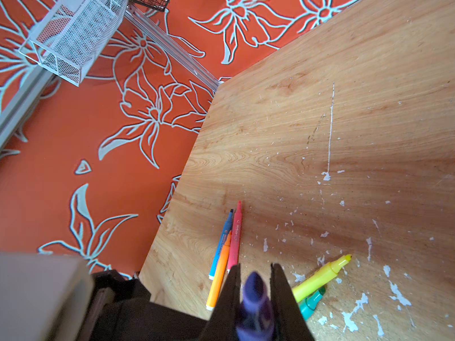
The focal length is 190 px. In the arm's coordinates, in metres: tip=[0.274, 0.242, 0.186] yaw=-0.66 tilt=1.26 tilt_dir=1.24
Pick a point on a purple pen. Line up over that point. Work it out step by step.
Purple pen: pixel (255, 298)
Spot straight below the gripper: (253, 274)
Offset right in the image ~ 0.016 m
Offset up in the image ~ -0.011 m
Image right, in the arm's axes = (cos(yaw), sin(yaw)) = (cos(-0.66), sin(-0.66)) = (0.790, -0.613)
Image up, in the arm's axes = (-sin(yaw), cos(yaw)) = (0.613, 0.790)
Move = offset right * image right + offset up * image up = 0.016 * (0.790, -0.613) + (-0.011) * (0.613, 0.790) = (0.006, -0.018) m
Target = tip + move = (0.274, 0.242) + (0.006, -0.018) = (0.280, 0.224) m
Distance to move = sqrt(0.006**2 + (-0.018)**2) = 0.019 m
Already lined up (within 0.02 m)? 0.019 < 0.02, so yes
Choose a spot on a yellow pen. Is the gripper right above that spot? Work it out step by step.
Yellow pen: pixel (323, 276)
Spot straight below the gripper: (253, 274)
Offset right in the image ~ -0.043 m, ignoring height (the point only appears right of the landing spot because of the viewpoint)
Offset up in the image ~ 0.021 m
Image right, in the arm's axes = (cos(yaw), sin(yaw)) = (cos(-0.66), sin(-0.66)) = (0.790, -0.613)
Image up, in the arm's axes = (-sin(yaw), cos(yaw)) = (0.613, 0.790)
Move = offset right * image right + offset up * image up = -0.043 * (0.790, -0.613) + 0.021 * (0.613, 0.790) = (-0.021, 0.043) m
Target = tip + move = (0.274, 0.242) + (-0.021, 0.043) = (0.253, 0.285) m
Distance to move = sqrt((-0.021)**2 + 0.043**2) = 0.048 m
Lined up (within 0.02 m)? 0.048 >= 0.02, so no
